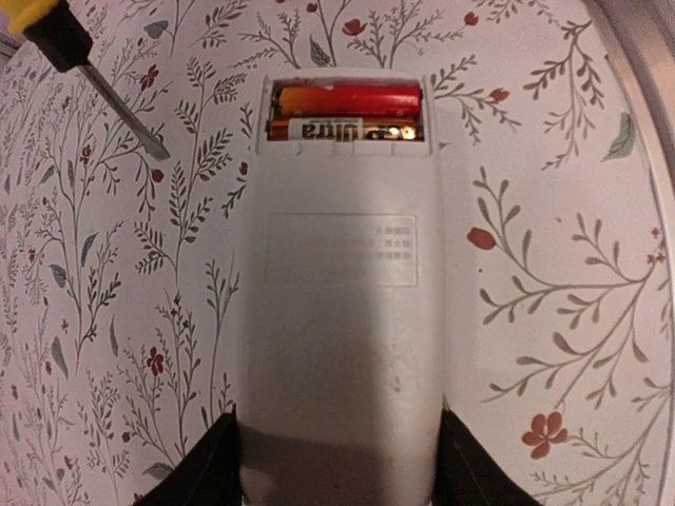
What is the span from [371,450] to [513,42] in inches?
6.49

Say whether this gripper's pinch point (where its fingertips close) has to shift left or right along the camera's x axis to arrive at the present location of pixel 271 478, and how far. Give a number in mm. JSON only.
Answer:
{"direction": "left", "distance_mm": 17}

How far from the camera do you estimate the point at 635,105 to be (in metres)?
0.108

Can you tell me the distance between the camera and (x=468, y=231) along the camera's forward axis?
0.127 m

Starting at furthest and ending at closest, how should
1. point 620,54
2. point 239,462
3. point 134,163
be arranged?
1. point 134,163
2. point 620,54
3. point 239,462

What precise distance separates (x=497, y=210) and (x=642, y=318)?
7.4cm

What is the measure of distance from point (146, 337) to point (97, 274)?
0.199 ft

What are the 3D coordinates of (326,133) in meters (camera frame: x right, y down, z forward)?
(-0.002, -0.032, 0.096)

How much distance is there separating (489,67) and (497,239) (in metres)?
0.075

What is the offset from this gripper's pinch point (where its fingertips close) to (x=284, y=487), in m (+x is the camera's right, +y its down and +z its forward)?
(-0.013, 0.009, -0.016)

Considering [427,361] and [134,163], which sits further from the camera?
[134,163]

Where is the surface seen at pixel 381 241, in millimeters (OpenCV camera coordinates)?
(11, -2, 88)

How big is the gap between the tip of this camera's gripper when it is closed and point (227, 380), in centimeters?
7.8

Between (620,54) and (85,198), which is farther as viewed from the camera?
(85,198)

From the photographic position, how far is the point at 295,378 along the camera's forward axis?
0.082 meters

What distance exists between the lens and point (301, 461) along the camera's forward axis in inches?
3.10

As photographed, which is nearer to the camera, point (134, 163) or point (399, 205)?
point (399, 205)

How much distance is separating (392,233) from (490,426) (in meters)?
0.087

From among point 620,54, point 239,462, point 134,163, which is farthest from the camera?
point 134,163

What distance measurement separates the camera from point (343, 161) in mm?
93

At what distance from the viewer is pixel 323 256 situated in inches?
3.46

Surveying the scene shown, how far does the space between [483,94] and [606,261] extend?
0.083 m

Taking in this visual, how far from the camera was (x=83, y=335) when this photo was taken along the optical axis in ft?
0.635

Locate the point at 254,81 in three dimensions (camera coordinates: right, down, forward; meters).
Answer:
(-0.041, -0.086, 0.169)

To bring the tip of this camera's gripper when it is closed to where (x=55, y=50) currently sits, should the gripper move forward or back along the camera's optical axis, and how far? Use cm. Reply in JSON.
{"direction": "back", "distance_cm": 3.0}

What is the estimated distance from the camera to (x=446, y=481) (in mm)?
74

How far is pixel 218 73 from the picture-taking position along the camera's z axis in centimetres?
17.9
